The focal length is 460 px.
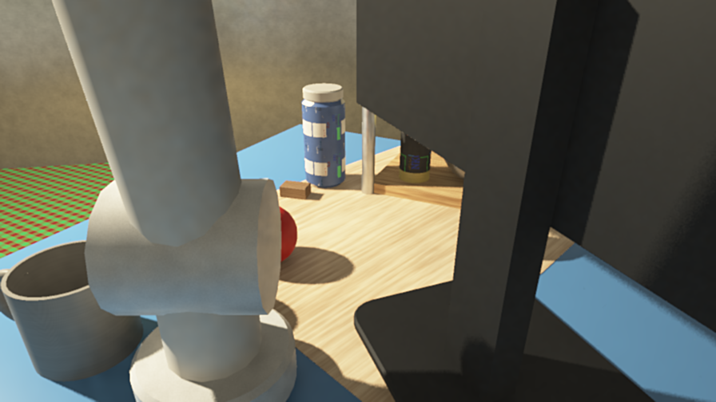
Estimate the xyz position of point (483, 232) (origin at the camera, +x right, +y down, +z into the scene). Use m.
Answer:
(0.079, 0.020, 0.290)

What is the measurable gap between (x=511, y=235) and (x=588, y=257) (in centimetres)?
30.1

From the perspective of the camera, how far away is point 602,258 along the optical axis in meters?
0.24

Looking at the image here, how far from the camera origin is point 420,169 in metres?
0.65

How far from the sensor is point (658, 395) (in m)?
0.34

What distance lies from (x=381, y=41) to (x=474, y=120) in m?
0.20

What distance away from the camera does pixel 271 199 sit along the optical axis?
0.30m

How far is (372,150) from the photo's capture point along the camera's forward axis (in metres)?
0.63

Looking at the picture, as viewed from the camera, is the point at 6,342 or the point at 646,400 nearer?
the point at 646,400

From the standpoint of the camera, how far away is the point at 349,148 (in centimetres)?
83.2

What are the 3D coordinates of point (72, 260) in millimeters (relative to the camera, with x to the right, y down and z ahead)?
(-243, 51, 391)

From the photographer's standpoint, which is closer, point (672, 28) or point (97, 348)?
point (672, 28)

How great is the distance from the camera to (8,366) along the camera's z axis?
1.196 ft

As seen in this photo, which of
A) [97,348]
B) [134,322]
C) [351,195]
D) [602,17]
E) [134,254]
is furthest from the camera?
[351,195]

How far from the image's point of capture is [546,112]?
0.23 meters

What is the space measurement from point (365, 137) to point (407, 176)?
86 mm

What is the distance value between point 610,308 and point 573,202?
23.8 cm
